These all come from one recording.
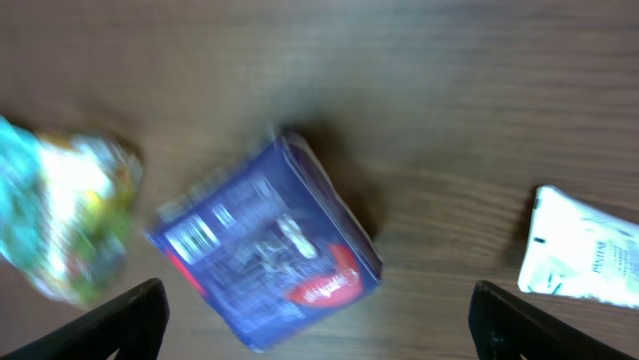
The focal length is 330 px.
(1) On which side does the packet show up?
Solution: right
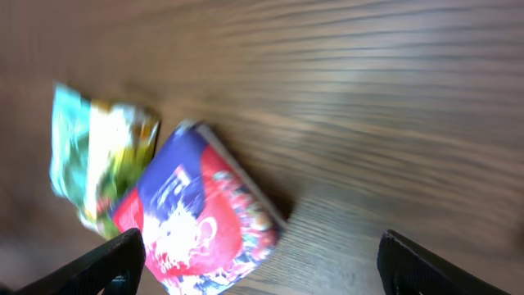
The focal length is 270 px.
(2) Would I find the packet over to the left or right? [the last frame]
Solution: left
